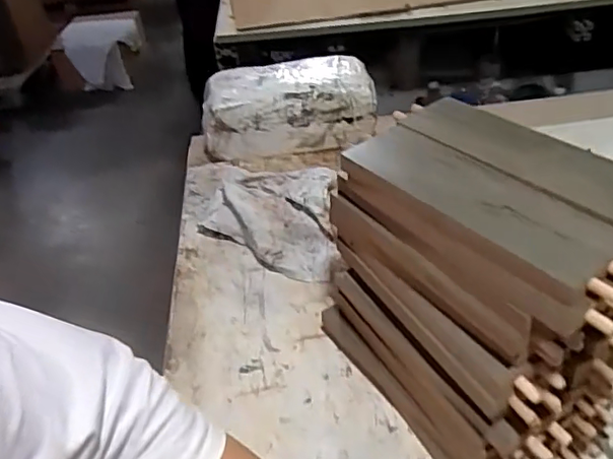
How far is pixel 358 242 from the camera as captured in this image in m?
0.501

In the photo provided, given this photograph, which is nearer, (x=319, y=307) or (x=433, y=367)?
(x=433, y=367)

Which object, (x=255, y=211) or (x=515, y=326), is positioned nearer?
(x=515, y=326)

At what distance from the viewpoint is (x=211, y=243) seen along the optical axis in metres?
0.752

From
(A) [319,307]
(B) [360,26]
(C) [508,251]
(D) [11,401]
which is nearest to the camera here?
(D) [11,401]

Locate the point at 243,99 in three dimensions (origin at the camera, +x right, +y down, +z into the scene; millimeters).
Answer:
(-94, -194, 883)

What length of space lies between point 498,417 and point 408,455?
0.398 ft

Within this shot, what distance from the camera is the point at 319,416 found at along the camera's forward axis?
53.2cm

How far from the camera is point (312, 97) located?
2.909 feet

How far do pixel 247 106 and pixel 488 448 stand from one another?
0.597 metres

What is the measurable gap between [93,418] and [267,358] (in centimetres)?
32.6

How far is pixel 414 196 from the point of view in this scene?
0.422m

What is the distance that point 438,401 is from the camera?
0.461 metres

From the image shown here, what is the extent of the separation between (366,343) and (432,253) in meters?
0.163

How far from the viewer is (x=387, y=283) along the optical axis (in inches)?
18.76

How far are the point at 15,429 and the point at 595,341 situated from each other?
13.83 inches

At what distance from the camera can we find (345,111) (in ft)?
2.913

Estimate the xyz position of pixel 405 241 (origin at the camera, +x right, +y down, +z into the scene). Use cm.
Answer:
(7.4, 0.9, 44.4)

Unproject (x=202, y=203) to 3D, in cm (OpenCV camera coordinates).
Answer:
(-14.5, -3.6, 82.5)

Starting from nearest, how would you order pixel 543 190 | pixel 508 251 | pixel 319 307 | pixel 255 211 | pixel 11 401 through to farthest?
pixel 11 401, pixel 508 251, pixel 543 190, pixel 319 307, pixel 255 211

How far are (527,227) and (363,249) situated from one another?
15.1cm

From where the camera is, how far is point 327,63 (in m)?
0.949

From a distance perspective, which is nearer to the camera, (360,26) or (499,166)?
(499,166)
